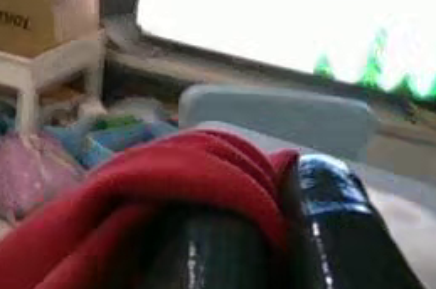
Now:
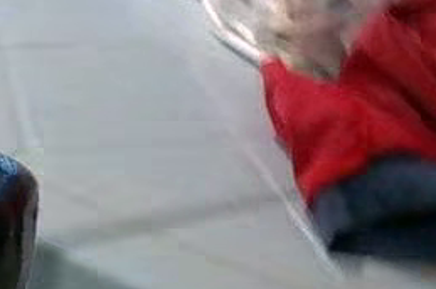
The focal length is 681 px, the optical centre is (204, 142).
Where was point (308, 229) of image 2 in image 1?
out of view
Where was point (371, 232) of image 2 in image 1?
out of view
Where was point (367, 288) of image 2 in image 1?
out of view
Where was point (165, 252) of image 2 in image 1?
out of view
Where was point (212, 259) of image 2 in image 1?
out of view
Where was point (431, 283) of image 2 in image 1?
out of view
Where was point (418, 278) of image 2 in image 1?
out of view
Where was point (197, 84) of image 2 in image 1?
out of view
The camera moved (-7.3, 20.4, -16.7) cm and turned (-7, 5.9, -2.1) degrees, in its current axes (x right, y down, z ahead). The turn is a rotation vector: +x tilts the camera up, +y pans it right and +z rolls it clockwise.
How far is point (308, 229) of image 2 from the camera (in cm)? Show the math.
Match in image 1: out of view, so can't triangulate
Depth by eye ≈ 29.4 cm
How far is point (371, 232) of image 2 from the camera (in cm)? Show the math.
Match in image 1: out of view, so can't triangulate
Depth by eye ≈ 29.2 cm
